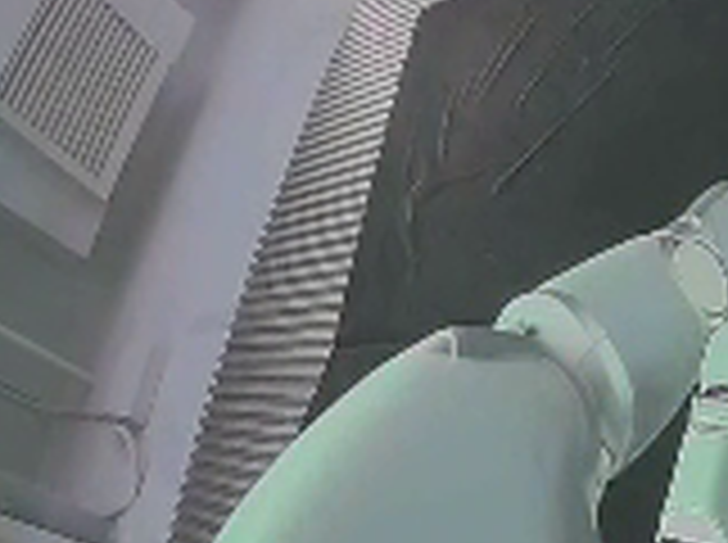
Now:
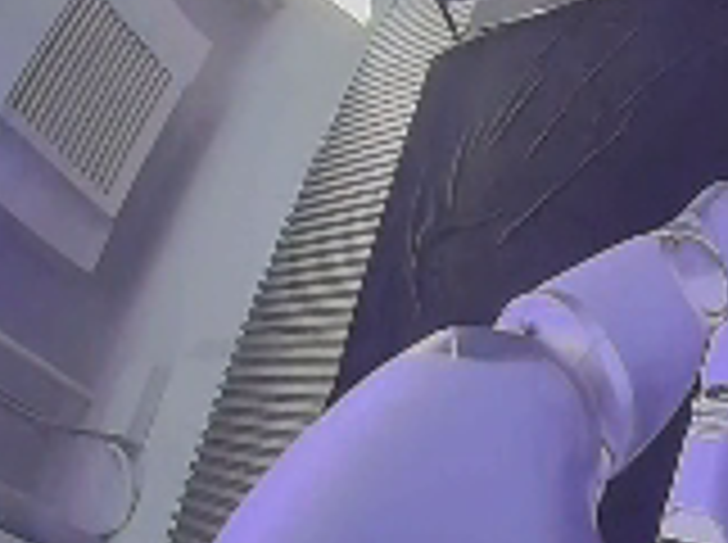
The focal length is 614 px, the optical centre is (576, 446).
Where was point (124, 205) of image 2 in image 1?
[116, 187]
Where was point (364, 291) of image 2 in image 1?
[358, 253]
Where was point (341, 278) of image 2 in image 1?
[335, 241]
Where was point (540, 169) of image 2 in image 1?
[531, 117]
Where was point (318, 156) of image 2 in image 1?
[308, 121]
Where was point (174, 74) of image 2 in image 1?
[159, 51]
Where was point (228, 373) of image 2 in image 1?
[227, 344]
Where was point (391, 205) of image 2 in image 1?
[382, 165]
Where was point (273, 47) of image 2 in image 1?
[258, 16]
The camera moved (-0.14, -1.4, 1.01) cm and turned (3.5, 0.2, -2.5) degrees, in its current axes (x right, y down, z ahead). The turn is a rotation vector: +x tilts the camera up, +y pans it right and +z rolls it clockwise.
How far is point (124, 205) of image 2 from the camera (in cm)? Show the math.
Match in image 1: (116, 187)
Lens distortion: too large to triangulate
Estimated depth ≈ 171.2 cm
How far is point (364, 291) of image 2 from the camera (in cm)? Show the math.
Match in image 1: (358, 253)
Lens distortion: too large to triangulate
Estimated depth ≈ 121.6 cm
